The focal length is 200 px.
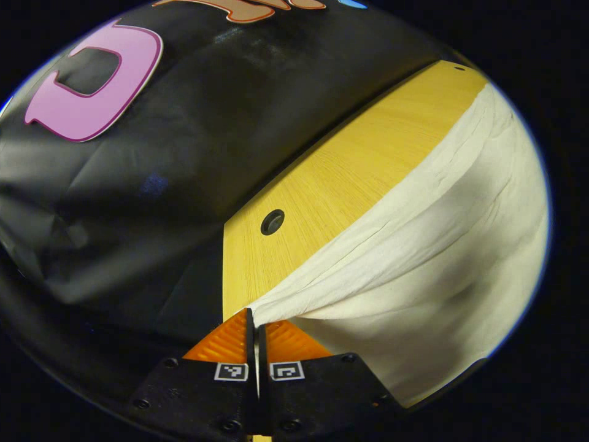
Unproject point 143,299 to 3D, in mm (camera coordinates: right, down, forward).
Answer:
(-369, 231, 349)

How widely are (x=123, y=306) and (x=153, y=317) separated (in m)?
0.095

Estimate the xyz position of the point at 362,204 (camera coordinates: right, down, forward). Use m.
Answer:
(0.086, -0.023, 0.236)

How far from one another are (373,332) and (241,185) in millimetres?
344

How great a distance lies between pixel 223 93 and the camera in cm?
23.5

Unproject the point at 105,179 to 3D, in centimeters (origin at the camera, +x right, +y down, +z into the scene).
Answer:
(-32.1, -8.8, 21.5)

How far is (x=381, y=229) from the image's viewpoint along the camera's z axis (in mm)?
182

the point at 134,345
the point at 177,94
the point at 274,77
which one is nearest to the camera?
the point at 177,94

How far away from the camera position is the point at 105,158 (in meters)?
0.198

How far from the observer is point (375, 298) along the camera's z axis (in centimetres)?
14.1

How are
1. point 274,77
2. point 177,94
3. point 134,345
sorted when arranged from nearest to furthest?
point 177,94
point 274,77
point 134,345

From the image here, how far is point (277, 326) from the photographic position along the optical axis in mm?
111

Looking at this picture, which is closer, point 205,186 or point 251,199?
point 205,186

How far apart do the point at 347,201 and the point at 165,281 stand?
433 millimetres

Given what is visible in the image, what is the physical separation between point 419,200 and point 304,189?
7.52 inches

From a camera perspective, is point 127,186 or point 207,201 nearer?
point 127,186

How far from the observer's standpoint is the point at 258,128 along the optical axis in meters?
0.304

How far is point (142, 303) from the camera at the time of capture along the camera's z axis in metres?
0.349

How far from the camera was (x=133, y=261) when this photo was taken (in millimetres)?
313

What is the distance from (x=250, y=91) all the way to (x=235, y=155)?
13.6 cm

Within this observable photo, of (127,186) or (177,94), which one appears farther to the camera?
(127,186)

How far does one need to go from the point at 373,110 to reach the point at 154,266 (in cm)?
62.1

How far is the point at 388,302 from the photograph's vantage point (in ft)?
0.440
